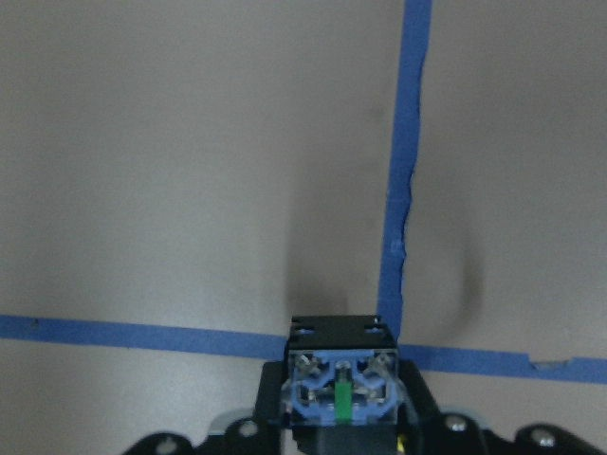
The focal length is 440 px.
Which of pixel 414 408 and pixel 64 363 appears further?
pixel 64 363

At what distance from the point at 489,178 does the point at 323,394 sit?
97mm

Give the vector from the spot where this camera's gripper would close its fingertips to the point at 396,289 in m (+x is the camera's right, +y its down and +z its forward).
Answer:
(0.023, -0.035, 0.006)

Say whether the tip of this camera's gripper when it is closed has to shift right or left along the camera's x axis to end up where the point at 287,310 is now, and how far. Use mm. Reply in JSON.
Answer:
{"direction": "left", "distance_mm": 19}

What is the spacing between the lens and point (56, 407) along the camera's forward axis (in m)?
0.177

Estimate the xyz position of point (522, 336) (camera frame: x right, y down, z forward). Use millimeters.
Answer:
(82, 41, 167)

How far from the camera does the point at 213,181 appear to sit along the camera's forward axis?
0.166m

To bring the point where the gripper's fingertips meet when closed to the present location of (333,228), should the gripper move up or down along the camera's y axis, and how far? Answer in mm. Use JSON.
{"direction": "up", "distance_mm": 58}

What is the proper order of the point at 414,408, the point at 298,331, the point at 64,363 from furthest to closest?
the point at 64,363 > the point at 298,331 > the point at 414,408

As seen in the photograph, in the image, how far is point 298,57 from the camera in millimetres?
161

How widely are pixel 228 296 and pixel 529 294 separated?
114 millimetres

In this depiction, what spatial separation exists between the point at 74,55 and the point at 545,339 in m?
0.207

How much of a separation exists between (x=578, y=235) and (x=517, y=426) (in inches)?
3.02

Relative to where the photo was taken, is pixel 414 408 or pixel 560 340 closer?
pixel 414 408

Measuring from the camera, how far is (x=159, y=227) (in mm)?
169

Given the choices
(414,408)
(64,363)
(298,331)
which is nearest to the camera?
(414,408)

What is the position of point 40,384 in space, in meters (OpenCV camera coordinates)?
(-0.107, 0.063, 0.177)

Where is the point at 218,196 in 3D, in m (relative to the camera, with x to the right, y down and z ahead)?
(-0.033, -0.012, 0.167)

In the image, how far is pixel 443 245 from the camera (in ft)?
0.540

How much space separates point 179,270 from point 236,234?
26 mm

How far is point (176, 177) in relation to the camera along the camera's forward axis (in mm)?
167

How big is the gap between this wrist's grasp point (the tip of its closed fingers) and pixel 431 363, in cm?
3.8

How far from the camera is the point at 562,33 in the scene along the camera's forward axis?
15.6cm

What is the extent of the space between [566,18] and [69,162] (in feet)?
0.622

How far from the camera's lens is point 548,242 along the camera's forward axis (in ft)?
0.534

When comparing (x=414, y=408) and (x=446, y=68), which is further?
(x=446, y=68)

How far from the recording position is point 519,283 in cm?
16.5
